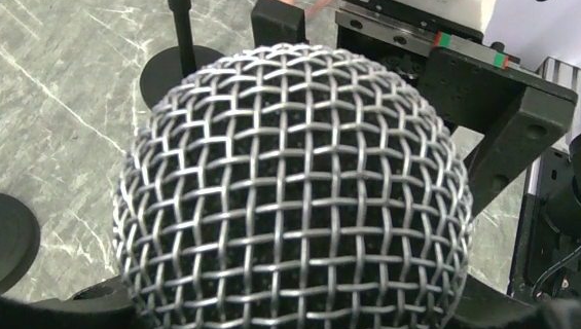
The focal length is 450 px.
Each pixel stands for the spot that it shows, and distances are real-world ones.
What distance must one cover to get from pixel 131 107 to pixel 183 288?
50.0 cm

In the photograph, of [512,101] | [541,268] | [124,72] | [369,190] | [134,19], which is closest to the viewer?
[369,190]

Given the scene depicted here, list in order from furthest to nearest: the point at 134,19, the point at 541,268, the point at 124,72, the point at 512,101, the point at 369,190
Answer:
the point at 134,19, the point at 124,72, the point at 541,268, the point at 512,101, the point at 369,190

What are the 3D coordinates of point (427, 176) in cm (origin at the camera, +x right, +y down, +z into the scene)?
(2.0, 0.2, 6.4)

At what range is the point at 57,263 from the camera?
1.394 ft

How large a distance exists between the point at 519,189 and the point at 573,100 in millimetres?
400

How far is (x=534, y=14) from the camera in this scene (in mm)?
620

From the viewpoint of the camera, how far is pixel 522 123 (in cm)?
16.4

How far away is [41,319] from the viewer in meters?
0.035

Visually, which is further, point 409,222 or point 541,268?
point 541,268

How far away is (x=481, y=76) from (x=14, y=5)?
622 millimetres

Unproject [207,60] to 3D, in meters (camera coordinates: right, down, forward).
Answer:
(-0.100, -0.128, 0.556)

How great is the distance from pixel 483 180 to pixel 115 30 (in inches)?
21.00

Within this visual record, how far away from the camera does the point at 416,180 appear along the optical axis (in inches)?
2.49

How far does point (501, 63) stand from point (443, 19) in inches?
1.16

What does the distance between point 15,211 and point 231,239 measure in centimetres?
44.8

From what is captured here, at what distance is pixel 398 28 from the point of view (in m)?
0.181

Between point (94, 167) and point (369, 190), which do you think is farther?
point (94, 167)

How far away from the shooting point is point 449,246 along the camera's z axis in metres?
0.067

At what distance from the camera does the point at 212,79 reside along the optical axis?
70 mm

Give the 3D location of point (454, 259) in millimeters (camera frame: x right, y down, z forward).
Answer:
(26, 15, 68)

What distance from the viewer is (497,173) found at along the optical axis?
190 millimetres
